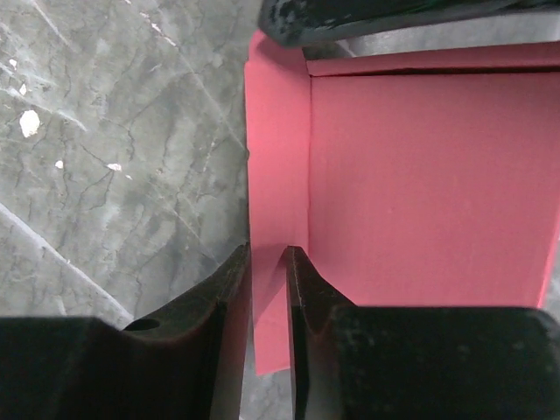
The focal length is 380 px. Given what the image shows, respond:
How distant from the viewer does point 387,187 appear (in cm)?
12.7

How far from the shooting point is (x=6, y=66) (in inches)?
4.62

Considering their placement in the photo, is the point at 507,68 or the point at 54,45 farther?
the point at 54,45

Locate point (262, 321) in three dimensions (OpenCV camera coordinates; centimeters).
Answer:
(-0.8, 4.7, 16.0)

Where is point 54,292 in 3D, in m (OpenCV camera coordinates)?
(-0.084, 0.031, 0.141)

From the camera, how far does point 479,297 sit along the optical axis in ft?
0.395

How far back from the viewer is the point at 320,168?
0.141m

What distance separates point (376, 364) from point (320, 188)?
4.51 inches

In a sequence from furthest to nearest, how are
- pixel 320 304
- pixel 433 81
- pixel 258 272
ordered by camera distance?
pixel 258 272 > pixel 433 81 > pixel 320 304

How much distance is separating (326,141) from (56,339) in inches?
4.54

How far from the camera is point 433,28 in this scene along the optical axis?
0.156 m

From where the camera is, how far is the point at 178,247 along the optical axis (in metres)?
0.150

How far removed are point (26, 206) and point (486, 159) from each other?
0.485 feet

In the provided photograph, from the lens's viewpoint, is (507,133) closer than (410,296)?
Yes

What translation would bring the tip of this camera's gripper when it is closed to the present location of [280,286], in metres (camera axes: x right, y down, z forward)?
(0.004, 0.014, 0.007)

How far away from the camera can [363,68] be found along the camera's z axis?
0.120 meters

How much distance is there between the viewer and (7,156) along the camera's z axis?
0.408 feet

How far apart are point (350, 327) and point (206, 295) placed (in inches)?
2.61

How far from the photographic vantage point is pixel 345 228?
5.58 inches

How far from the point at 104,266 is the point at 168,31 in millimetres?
88

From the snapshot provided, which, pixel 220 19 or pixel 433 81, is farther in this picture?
pixel 220 19

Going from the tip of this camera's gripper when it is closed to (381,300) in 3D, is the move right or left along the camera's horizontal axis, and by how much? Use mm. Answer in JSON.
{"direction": "right", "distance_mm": 42}

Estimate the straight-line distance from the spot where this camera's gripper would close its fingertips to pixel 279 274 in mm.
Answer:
10

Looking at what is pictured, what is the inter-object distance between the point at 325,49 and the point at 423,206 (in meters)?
0.071

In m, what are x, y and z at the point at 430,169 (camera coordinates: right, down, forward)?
(0.046, -0.013, 0.116)

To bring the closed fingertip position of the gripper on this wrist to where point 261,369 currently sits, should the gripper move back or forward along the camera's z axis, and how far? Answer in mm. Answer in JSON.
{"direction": "forward", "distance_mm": 23}

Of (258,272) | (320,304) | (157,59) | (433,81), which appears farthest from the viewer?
(258,272)
